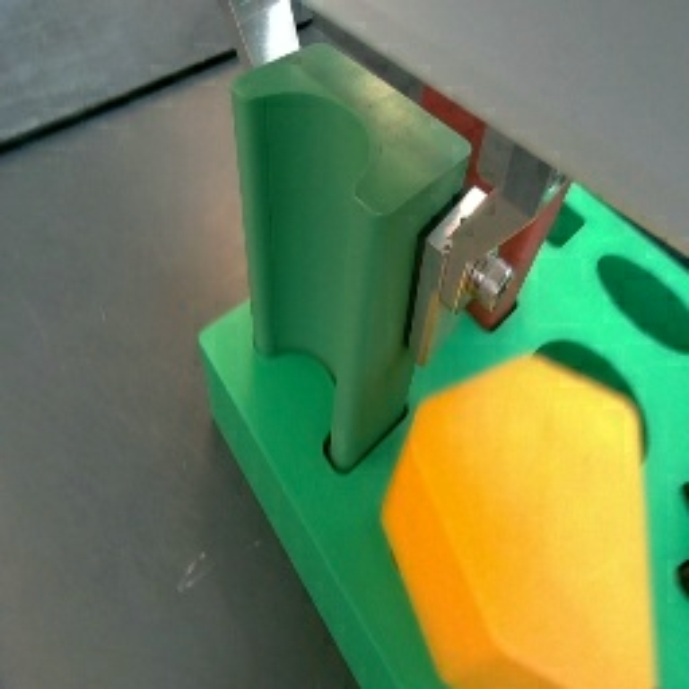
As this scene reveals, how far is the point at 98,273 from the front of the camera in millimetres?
248

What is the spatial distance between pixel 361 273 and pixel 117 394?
0.541 feet

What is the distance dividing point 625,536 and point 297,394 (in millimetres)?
110

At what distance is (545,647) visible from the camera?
86 mm

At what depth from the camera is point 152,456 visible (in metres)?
0.201

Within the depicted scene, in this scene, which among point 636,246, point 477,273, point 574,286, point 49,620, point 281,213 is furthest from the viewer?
point 636,246

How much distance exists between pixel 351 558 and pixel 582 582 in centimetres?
7.0

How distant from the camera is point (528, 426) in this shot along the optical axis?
0.110 metres

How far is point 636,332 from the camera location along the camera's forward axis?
0.202 m

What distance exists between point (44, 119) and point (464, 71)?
0.334 meters

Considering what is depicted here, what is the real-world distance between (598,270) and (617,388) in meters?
0.062

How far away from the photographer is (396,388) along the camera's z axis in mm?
151

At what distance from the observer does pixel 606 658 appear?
0.086 m

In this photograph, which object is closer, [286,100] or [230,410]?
[286,100]

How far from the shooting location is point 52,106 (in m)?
0.299

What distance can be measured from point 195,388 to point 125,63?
0.229 m

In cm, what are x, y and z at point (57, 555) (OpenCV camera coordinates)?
(-11.8, 6.7, 17.7)

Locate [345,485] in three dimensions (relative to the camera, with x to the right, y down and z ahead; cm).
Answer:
(0.3, 3.8, 15.1)

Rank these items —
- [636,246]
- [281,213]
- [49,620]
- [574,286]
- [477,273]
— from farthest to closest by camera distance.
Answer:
[636,246]
[574,286]
[49,620]
[281,213]
[477,273]

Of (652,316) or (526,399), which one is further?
(652,316)

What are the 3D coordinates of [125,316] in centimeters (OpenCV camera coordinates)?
(-12.0, -1.2, 23.6)

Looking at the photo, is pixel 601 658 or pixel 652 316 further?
pixel 652 316

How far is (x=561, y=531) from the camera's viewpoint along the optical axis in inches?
3.86
